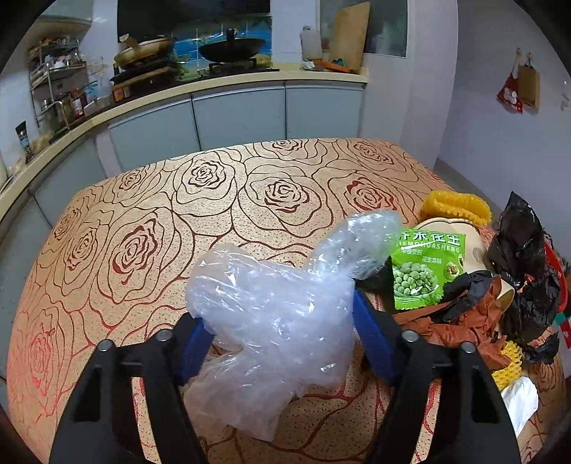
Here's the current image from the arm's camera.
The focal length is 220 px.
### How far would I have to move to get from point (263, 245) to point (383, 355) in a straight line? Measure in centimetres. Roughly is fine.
13 cm

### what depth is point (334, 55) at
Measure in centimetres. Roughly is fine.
81 cm

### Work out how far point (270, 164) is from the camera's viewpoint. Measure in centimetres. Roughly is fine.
29 cm

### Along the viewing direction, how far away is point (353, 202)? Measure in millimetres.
225 mm

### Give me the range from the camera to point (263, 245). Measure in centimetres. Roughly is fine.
18 cm

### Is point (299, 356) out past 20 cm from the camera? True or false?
False

